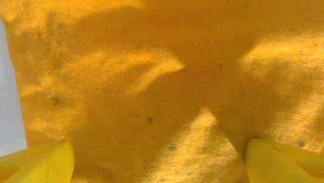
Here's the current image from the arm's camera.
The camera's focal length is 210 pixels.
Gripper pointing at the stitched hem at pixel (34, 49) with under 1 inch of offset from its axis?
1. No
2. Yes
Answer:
1.
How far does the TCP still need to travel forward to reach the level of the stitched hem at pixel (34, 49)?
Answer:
2.1 centimeters
